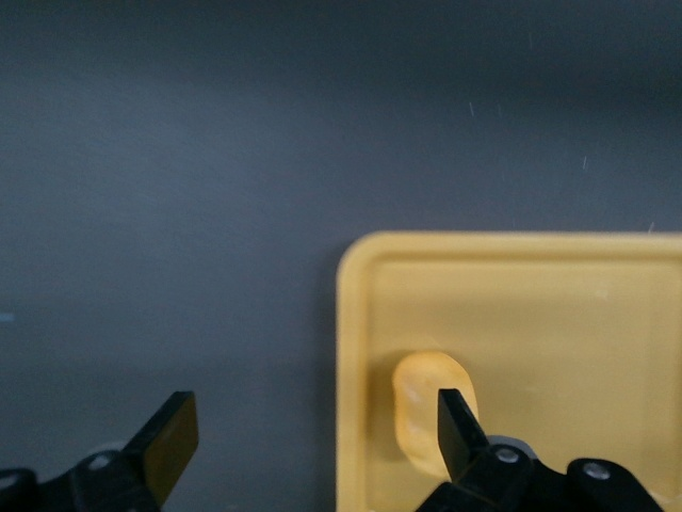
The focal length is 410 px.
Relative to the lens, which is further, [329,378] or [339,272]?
[329,378]

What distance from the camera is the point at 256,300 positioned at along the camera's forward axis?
33.3 cm

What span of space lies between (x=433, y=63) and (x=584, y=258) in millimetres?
200

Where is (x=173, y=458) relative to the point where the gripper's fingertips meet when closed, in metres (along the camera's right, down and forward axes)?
(-0.044, 0.000, -0.034)

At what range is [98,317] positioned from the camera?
0.327m

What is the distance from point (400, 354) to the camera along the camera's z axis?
33.6 cm

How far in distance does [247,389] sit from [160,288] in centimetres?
10.8

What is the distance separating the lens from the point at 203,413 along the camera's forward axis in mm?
338

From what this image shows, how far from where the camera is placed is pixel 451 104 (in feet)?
1.077

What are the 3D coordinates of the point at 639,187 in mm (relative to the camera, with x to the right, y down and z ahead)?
(245, -61, 340)

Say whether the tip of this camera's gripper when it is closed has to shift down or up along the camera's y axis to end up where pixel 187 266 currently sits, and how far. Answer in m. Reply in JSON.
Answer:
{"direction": "up", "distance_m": 0.058}

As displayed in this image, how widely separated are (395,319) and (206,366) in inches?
6.25

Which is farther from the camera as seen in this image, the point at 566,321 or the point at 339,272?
the point at 566,321

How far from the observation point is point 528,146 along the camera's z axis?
1.096 feet

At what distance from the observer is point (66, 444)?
33.4 cm

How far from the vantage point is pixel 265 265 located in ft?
1.086

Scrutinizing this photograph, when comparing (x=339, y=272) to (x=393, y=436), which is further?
(x=393, y=436)

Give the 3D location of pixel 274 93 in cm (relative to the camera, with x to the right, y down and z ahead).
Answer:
(-5.4, -13.0, 32.0)

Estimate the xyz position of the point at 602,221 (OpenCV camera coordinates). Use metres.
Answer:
(0.214, -0.033, 0.340)

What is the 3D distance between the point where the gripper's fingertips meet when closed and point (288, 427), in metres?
0.198

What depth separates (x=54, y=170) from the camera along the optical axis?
316 mm

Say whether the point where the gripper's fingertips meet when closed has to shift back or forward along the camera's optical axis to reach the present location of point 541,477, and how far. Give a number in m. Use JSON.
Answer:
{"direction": "back", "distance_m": 0.061}

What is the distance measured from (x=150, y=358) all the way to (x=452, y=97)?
32.1 cm

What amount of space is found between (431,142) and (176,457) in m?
0.281

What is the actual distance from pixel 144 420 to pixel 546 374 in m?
0.335
